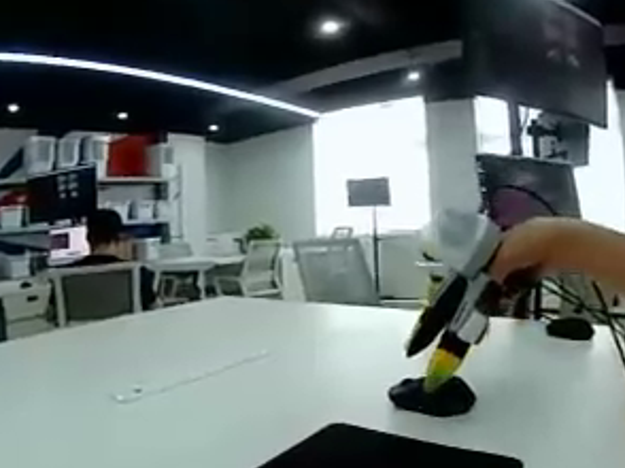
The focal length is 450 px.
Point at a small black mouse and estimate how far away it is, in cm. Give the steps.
Position in the image: (455, 398)
Opposite edges: (390, 396), (475, 396)
Span in the image = 475 − 390 = 85 px
Physical span ≈ 9.7 cm
Depth = focal length × physical span / span in the image = 450 × 9.7 / 85 = 51.4 cm
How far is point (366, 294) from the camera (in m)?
2.209
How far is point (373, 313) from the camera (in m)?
1.079
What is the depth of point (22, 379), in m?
0.617
